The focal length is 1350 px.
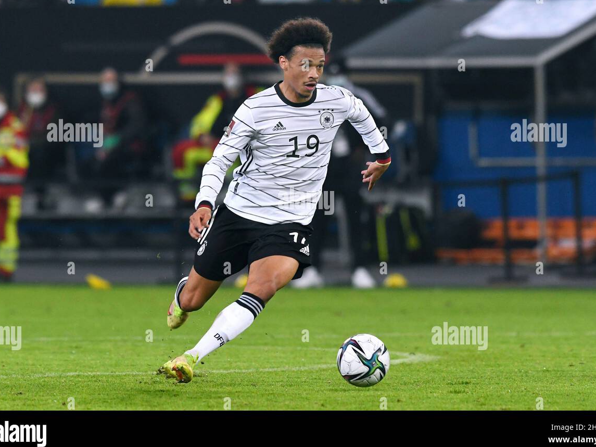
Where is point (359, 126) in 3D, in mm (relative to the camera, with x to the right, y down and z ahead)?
(393, -623, 8608)

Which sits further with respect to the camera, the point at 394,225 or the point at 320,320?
the point at 394,225

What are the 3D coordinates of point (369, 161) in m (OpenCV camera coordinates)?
(1.03, -0.90, 19.45)

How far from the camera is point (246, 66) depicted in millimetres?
20962

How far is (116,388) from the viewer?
7.59 metres

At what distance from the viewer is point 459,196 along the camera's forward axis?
19862 mm

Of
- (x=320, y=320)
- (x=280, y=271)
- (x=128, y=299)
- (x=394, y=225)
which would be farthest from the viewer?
(x=394, y=225)

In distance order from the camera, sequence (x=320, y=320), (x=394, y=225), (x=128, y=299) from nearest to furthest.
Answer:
(x=320, y=320), (x=128, y=299), (x=394, y=225)

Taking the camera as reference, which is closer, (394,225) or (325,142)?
(325,142)

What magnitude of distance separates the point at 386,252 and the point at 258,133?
1106 cm

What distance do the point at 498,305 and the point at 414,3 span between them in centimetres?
791

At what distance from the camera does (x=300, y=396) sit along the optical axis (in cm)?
726

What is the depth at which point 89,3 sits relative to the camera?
21682 mm

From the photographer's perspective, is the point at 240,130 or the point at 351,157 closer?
the point at 240,130

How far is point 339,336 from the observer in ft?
35.6

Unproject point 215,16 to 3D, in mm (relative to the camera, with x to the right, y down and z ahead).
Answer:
(-1288, -3216, 20951)

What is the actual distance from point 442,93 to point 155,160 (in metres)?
4.53

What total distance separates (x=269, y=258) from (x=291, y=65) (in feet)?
3.74

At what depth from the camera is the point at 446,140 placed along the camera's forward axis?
20.6 m

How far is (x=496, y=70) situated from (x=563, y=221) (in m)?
2.53

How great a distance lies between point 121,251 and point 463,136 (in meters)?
5.46

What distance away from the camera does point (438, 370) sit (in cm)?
855

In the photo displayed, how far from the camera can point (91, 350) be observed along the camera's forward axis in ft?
32.1
